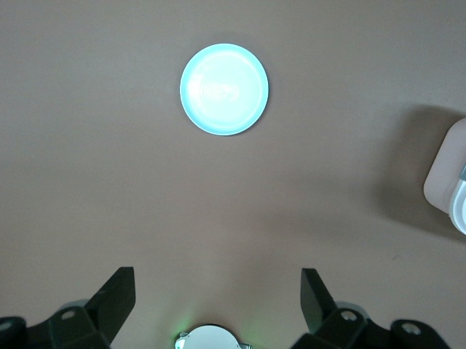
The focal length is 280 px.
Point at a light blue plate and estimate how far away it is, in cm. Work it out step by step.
Position in the image: (223, 86)
Opposite edges: (192, 57), (255, 121)
Size in pixels = √((255 − 192)² + (121 − 57)²) = 90 px
Actual size ≈ 18.5 cm
Depth = focal length × actual size / size in pixels = 280 × 18.5 / 90 = 57.6 cm
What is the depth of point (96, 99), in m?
0.629
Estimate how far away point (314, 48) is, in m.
0.574
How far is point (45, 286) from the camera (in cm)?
73.2
